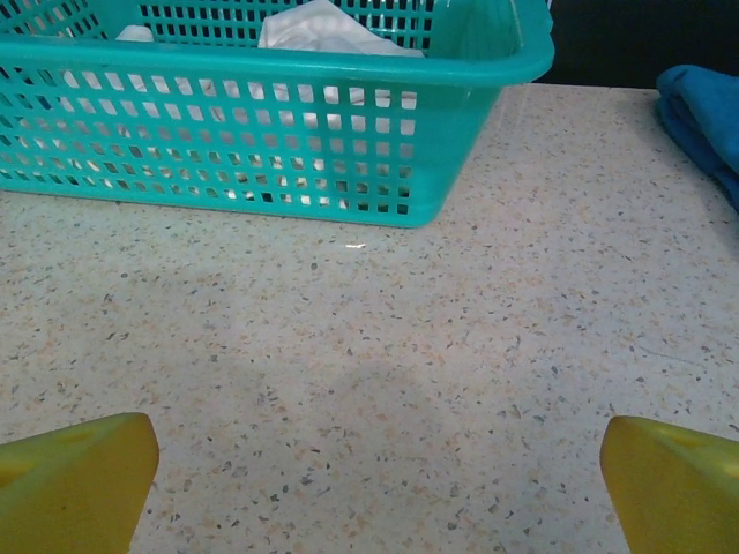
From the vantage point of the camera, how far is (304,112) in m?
0.19

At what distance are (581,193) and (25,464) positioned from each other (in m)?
0.30

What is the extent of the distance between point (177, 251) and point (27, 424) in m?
0.10

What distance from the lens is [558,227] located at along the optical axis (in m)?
0.26

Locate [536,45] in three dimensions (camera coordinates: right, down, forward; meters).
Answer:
(0.065, -0.090, 0.173)

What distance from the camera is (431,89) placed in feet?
0.57

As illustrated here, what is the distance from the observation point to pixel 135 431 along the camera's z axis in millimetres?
88

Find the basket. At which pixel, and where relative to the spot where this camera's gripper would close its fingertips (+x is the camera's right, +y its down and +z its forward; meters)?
[346, 172], offset (-0.012, -0.086, 0.131)

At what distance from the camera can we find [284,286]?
22.8 centimetres

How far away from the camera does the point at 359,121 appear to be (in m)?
0.20

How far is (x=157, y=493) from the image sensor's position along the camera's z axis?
0.16 meters

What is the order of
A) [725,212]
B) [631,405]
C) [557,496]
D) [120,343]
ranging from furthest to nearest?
[725,212] > [120,343] > [631,405] > [557,496]

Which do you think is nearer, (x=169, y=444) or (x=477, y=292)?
(x=169, y=444)

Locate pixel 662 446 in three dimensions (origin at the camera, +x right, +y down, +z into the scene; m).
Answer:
(0.049, 0.029, 0.075)

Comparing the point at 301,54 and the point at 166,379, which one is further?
the point at 166,379

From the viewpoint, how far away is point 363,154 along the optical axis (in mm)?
212

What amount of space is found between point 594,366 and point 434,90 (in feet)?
0.44

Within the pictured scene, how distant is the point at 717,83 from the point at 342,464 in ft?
1.16
